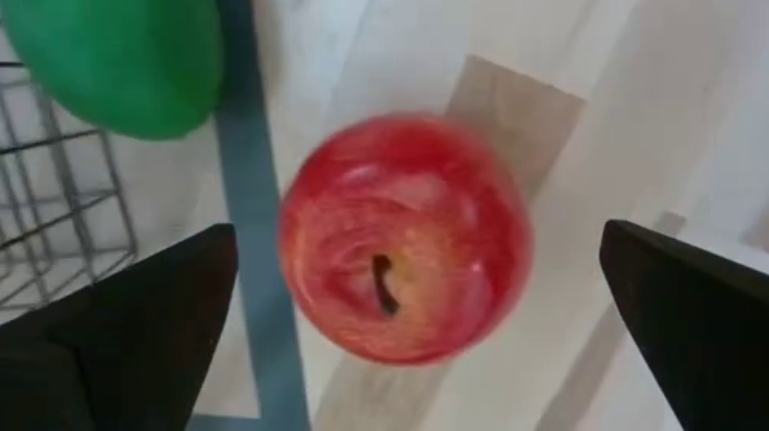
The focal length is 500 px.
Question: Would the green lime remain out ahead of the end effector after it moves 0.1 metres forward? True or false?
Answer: false

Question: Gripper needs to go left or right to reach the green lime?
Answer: left

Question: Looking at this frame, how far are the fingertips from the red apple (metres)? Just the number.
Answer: 0.027

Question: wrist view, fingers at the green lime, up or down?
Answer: up

